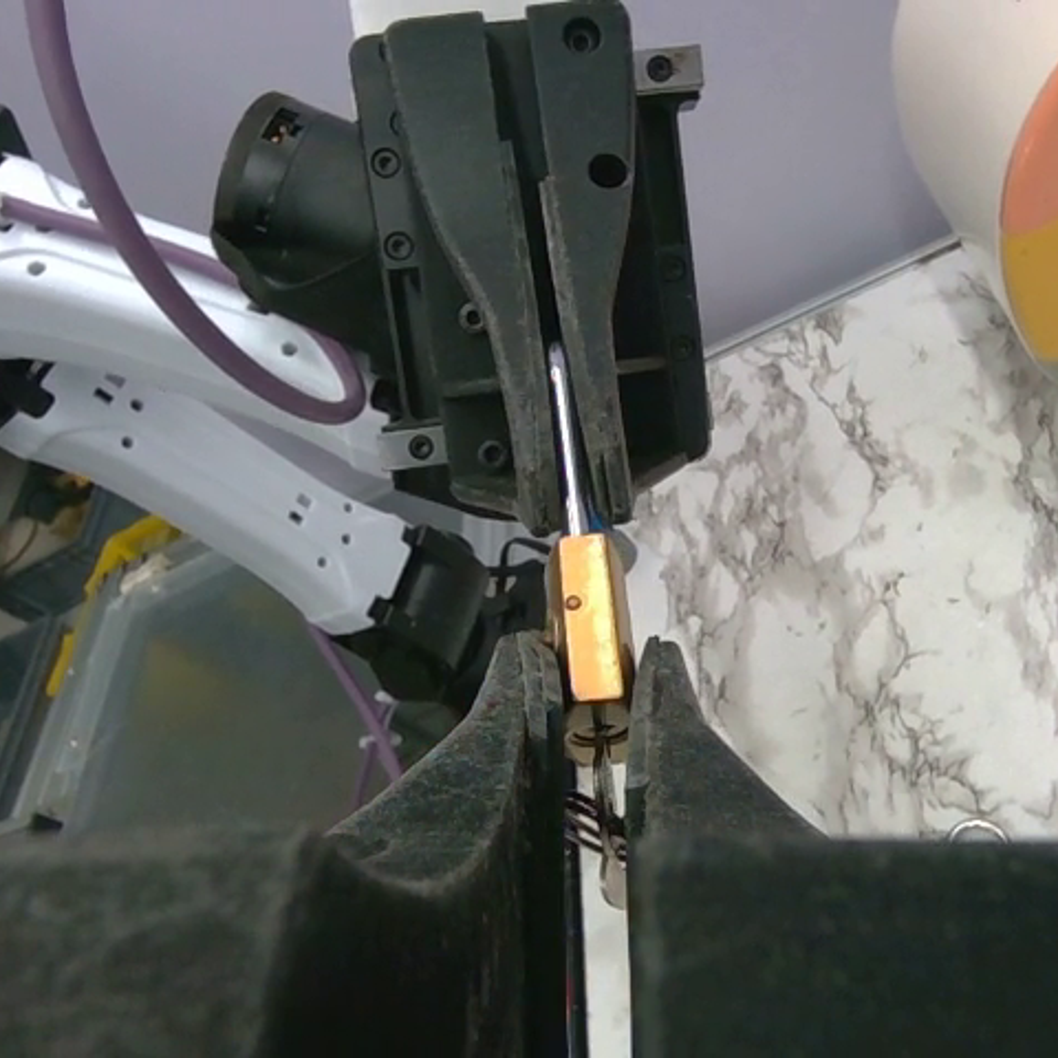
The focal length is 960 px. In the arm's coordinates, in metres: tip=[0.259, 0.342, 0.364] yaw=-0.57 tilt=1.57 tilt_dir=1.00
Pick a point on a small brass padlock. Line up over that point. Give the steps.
Small brass padlock: pixel (589, 627)
Spot straight below the gripper: below the picture
Gap right in the picture ≈ 0.006 m
Gap up in the picture ≈ -0.006 m, after correcting for the viewing angle (in raw pixels, the point is above the landing spot)
Picture right, in the arm's axes = (cos(yaw), sin(yaw)) = (cos(-0.57), sin(-0.57)) = (0.842, -0.540)
Picture up, in the arm's axes = (-sin(yaw), cos(yaw)) = (0.540, 0.842)
Move = gap right * picture right + gap up * picture up = 0.006 * (0.842, -0.540) + (-0.006) * (0.540, 0.842) = (0.002, -0.008) m
Goal = tip + move = (0.259, 0.342) + (0.002, -0.008) = (0.261, 0.334) m
Length of the move = sqrt(0.002^2 + (-0.008)^2) = 0.008 m
Lined up to begin with (within 0.02 m)? 0.008 < 0.02, so yes
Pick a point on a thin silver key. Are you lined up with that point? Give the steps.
Thin silver key: pixel (569, 455)
Spot straight below the gripper: below the picture
Gap right in the picture ≈ 0.004 m
Gap up in the picture ≈ 0.026 m
Picture right, in the arm's axes = (cos(yaw), sin(yaw)) = (cos(-0.57), sin(-0.57)) = (0.842, -0.540)
Picture up, in the arm's axes = (-sin(yaw), cos(yaw)) = (0.540, 0.842)
Move = gap right * picture right + gap up * picture up = 0.004 * (0.842, -0.540) + 0.026 * (0.540, 0.842) = (0.017, 0.020) m
Goal = tip + move = (0.259, 0.342) + (0.017, 0.020) = (0.276, 0.362) m
Length of the move = sqrt(0.017^2 + 0.020^2) = 0.026 m
Lined up (within 0.02 m)? 0.026 >= 0.02, so no
